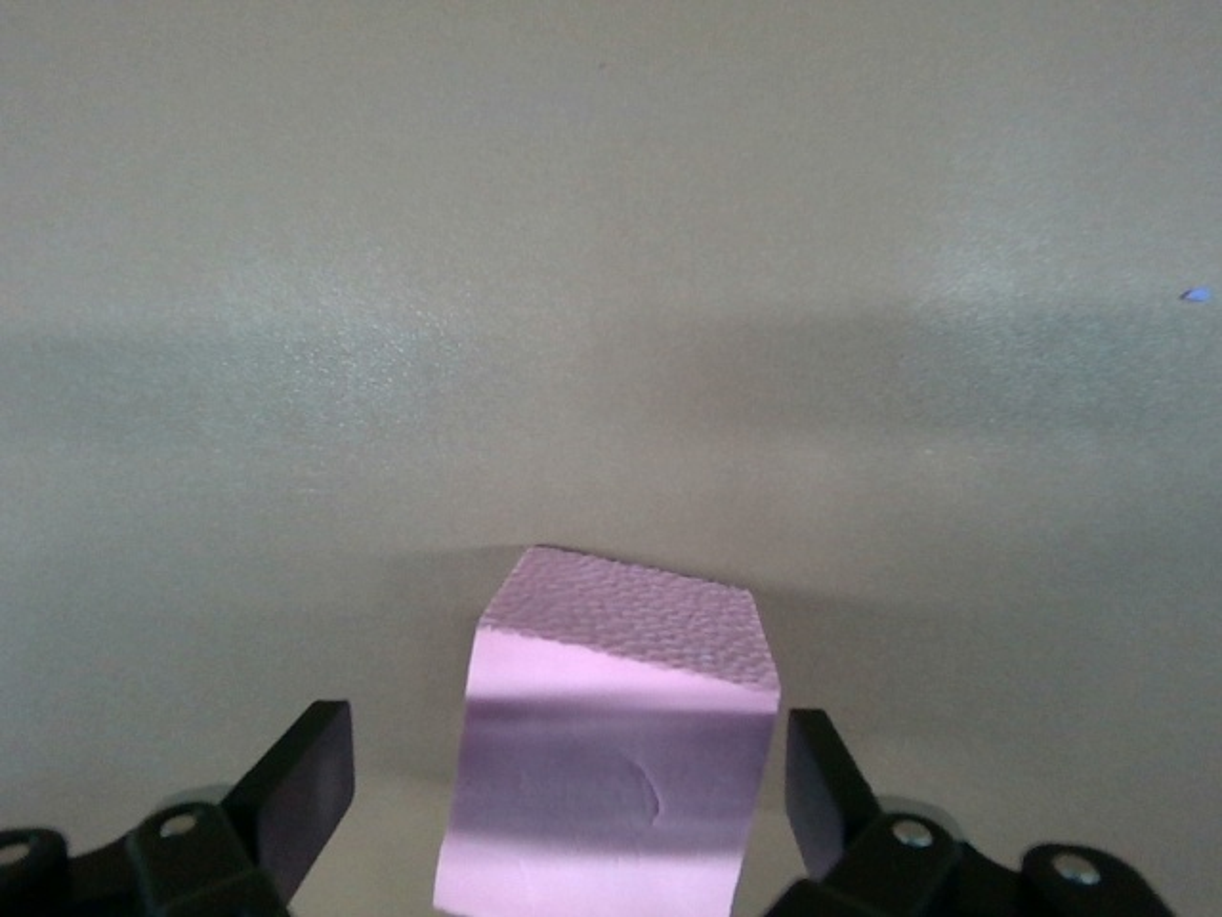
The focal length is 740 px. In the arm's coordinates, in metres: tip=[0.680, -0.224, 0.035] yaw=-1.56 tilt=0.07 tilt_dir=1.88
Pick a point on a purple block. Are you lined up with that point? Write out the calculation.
Purple block: pixel (625, 692)
Spot straight below the gripper: (570, 746)
Offset right in the picture ≈ 0.013 m
Offset up in the picture ≈ 0.021 m
Picture right, in the arm's axes = (cos(yaw), sin(yaw)) = (cos(-1.56), sin(-1.56)) = (0.011, -1.000)
Picture up, in the arm's axes = (-sin(yaw), cos(yaw)) = (1.000, 0.011)
Move = offset right × picture right + offset up × picture up = 0.013 × (0.011, -1.000) + 0.021 × (1.000, 0.011) = (0.021, -0.013) m
Goal = tip + move = (0.680, -0.224) + (0.021, -0.013) = (0.701, -0.237) m
Length of the move = √(0.021² + (-0.013)²) = 0.025 m
Lined up (within 0.02 m)? 0.025 ≥ 0.02, so no
